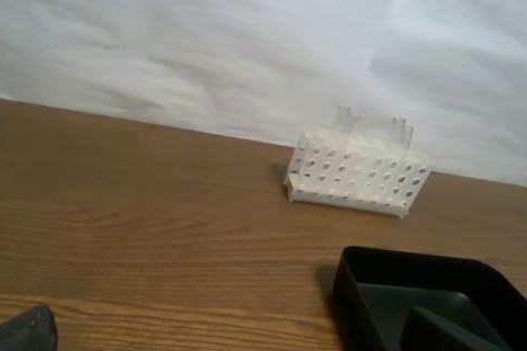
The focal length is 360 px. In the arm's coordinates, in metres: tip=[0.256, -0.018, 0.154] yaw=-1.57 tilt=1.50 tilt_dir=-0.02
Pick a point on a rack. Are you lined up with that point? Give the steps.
Rack: pixel (357, 177)
Going straight down, the gripper lands: below the image
Offset right in the image ~ 0.181 m
Offset up in the image ~ 0.374 m
Image right, in the arm's axes = (cos(yaw), sin(yaw)) = (cos(-1.57), sin(-1.57)) = (0.001, -1.000)
Image up, in the arm's axes = (-sin(yaw), cos(yaw)) = (1.000, 0.001)
Move = offset right * image right + offset up * image up = 0.181 * (0.001, -1.000) + 0.374 * (1.000, 0.001) = (0.374, -0.181) m
Goal = tip + move = (0.256, -0.018) + (0.374, -0.181) = (0.630, -0.199) m
Length of the move = sqrt(0.374**2 + (-0.181)**2) = 0.415 m
Lined up (within 0.02 m)? 0.415 >= 0.02, so no
